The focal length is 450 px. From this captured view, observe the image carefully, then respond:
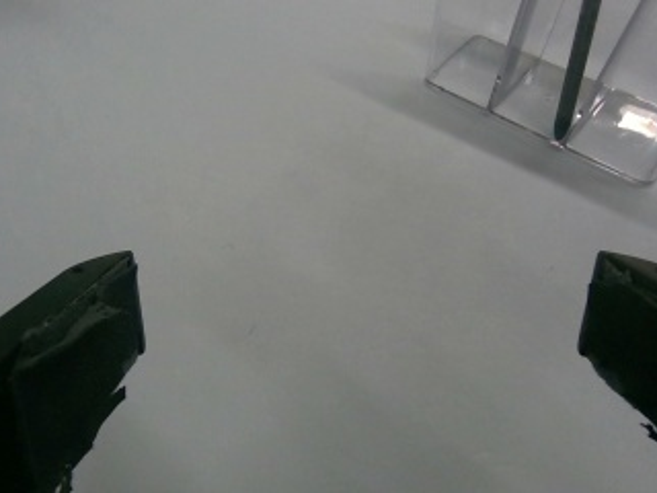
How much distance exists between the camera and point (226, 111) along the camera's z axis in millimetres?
255

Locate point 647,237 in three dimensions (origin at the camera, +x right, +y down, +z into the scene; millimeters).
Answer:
(141, -4, 200)

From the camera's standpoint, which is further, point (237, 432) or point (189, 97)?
point (189, 97)

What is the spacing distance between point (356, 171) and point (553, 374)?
0.412 ft

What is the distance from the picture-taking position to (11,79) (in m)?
0.284

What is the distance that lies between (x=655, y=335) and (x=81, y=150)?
26.7 centimetres

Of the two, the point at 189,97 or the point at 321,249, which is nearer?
the point at 321,249

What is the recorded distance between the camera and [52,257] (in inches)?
8.22

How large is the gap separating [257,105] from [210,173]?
54 millimetres

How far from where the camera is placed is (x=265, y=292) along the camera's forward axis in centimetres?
19.4

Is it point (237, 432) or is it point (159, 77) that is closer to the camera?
point (237, 432)

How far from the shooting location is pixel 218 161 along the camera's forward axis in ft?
0.773

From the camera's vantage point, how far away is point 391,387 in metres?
0.171

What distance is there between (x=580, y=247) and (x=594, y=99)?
0.077 metres

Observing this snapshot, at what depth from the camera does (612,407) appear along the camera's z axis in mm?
164

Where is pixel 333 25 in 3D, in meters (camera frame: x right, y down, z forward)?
(0.003, -0.146, 0.294)

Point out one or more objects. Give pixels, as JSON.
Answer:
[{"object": "pen", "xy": [575, 62]}, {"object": "clear organiser", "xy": [565, 87]}]

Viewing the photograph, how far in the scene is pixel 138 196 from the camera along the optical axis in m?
0.226
